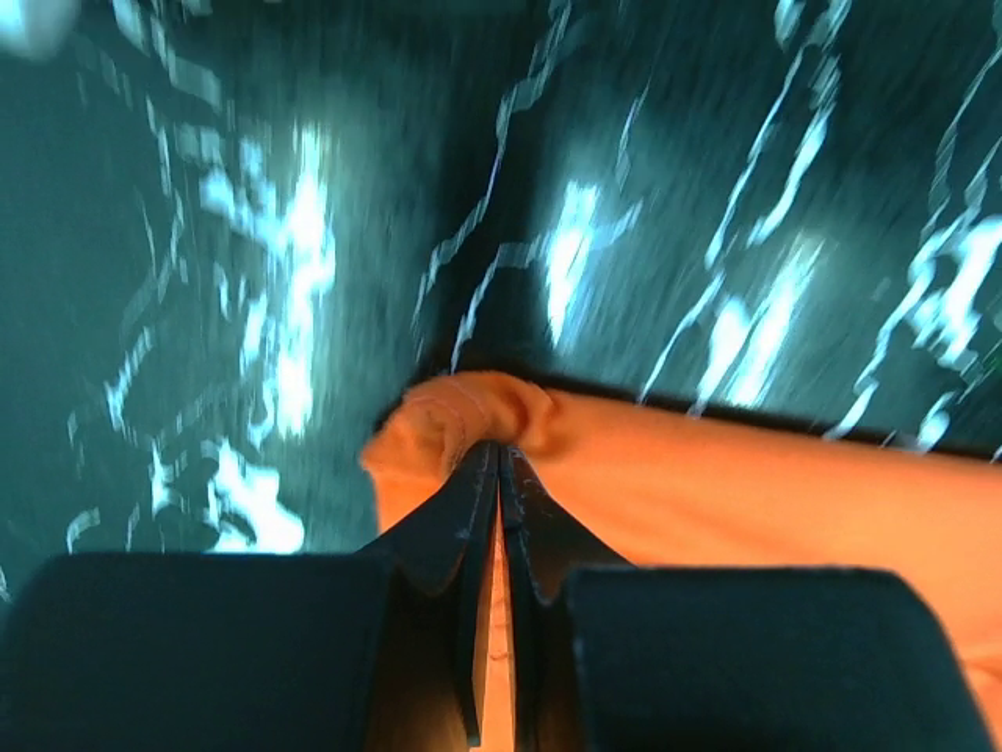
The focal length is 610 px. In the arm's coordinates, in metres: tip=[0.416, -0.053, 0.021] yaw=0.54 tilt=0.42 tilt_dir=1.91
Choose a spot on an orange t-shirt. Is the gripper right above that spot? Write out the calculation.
Orange t-shirt: at (714, 492)
Where the gripper would land: (492, 439)
Offset right in the image ≈ 0.062 m
Offset up in the image ≈ -0.017 m
Image right, in the arm's axes = (cos(yaw), sin(yaw)) = (cos(0.54), sin(0.54)) = (0.858, 0.514)
Image up, in the arm's axes = (-sin(yaw), cos(yaw)) = (-0.514, 0.858)
Move = offset right * image right + offset up * image up = 0.062 * (0.858, 0.514) + (-0.017) * (-0.514, 0.858) = (0.062, 0.017) m
New position = tip + move = (0.416, -0.053) + (0.062, 0.017) = (0.478, -0.036) m
Length of the move = sqrt(0.062^2 + 0.017^2) = 0.064 m
Lined up (within 0.02 m)? 0.064 >= 0.02, so no
